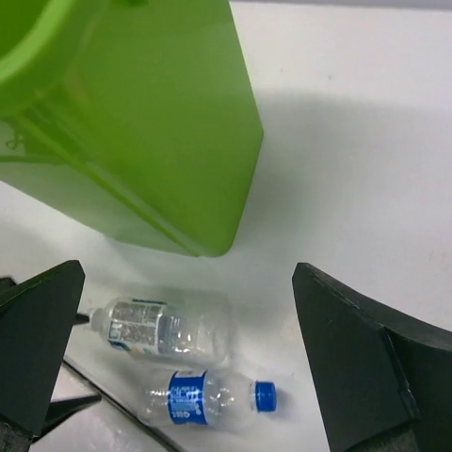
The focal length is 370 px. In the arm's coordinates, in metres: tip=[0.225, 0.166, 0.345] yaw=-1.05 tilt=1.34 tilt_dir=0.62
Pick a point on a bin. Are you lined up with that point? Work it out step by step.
Bin: at (111, 108)
Going straight down, the gripper lands at: (303, 356)
Error right in the image ≈ -0.066 m
Error up in the image ≈ 0.126 m
Image right, in the arm's axes = (cos(yaw), sin(yaw)) = (cos(-1.05), sin(-1.05)) = (0.498, -0.867)
Image up, in the arm's axes = (-sin(yaw), cos(yaw)) = (0.867, 0.498)
Move = error right · image right + error up · image up = -0.066 · (0.498, -0.867) + 0.126 · (0.867, 0.498) = (0.076, 0.120) m
Target = tip + move = (0.225, 0.166) + (0.076, 0.120) = (0.301, 0.286) m
Length of the move = √(0.076² + 0.120²) = 0.142 m
Lined up (within 0.02 m)? 0.142 ≥ 0.02, so no
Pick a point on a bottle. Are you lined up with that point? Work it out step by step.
Bottle: at (217, 399)
Going straight down, the gripper lands at: (303, 356)
Error right in the image ≈ -0.088 m
Error up in the image ≈ -0.046 m
Image right, in the arm's axes = (cos(yaw), sin(yaw)) = (cos(-1.05), sin(-1.05)) = (0.498, -0.867)
Image up, in the arm's axes = (-sin(yaw), cos(yaw)) = (0.867, 0.498)
Move = error right · image right + error up · image up = -0.088 · (0.498, -0.867) + (-0.046) · (0.867, 0.498) = (-0.084, 0.053) m
Target = tip + move = (0.225, 0.166) + (-0.084, 0.053) = (0.141, 0.219) m
Length of the move = √((-0.084)² + 0.053²) = 0.099 m
Lined up (within 0.02 m)? 0.099 ≥ 0.02, so no
